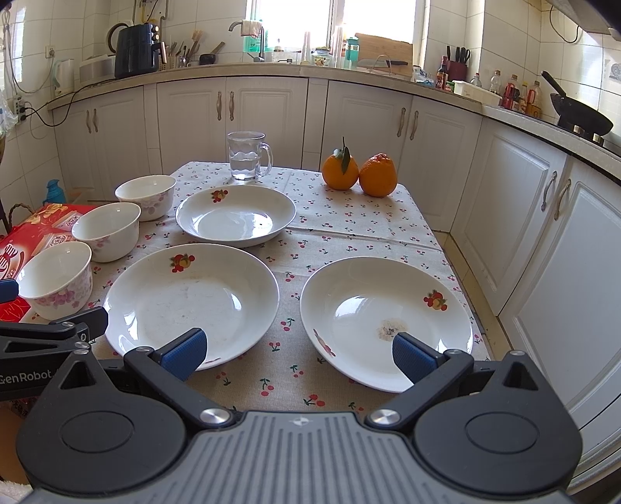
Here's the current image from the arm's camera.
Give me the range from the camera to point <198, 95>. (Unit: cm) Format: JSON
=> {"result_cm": 114.0}
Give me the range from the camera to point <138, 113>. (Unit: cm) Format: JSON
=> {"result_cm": 118.2}
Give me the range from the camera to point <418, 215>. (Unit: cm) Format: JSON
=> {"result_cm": 54.8}
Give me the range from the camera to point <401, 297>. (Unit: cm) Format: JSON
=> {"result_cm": 33.1}
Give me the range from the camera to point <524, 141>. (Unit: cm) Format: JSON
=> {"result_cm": 77.2}
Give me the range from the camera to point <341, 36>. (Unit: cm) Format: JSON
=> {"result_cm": 128.0}
